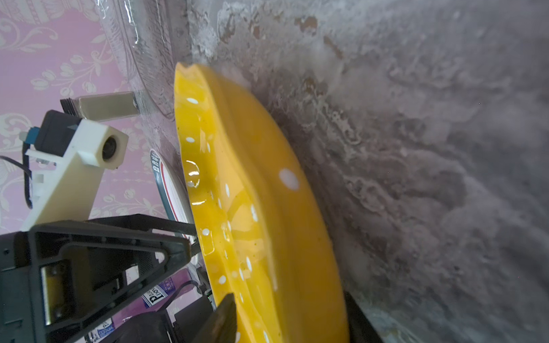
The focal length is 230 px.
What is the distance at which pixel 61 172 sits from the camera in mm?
169

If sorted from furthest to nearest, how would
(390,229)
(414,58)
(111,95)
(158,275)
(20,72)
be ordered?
1. (20,72)
2. (111,95)
3. (158,275)
4. (390,229)
5. (414,58)

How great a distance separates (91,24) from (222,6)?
585 mm

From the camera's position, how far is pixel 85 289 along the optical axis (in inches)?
5.60

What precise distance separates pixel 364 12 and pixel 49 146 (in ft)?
0.72

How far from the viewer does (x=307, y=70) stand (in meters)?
0.09

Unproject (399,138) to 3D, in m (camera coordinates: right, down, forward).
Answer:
(0.039, -0.009, 0.068)

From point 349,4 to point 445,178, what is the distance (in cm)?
5.6

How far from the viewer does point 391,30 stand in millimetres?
62

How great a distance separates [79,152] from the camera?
17.6 centimetres

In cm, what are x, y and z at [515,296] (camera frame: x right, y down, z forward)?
(6.2, 3.0, 5.5)

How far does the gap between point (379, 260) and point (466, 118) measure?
2.23 inches

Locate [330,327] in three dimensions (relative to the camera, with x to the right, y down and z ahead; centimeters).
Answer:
(1.8, 4.6, 7.0)

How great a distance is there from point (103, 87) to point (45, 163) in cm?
44.4

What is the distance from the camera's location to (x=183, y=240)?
156 mm

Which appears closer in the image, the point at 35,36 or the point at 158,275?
the point at 158,275

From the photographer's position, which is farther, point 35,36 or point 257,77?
point 35,36

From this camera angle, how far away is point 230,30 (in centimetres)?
12.5

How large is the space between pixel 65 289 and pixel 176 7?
18.7 centimetres

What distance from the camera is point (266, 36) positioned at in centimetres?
10.3

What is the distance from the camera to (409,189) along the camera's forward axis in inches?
2.76

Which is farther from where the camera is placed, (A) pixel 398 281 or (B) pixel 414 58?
(A) pixel 398 281

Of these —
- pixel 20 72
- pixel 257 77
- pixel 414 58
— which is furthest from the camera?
pixel 20 72
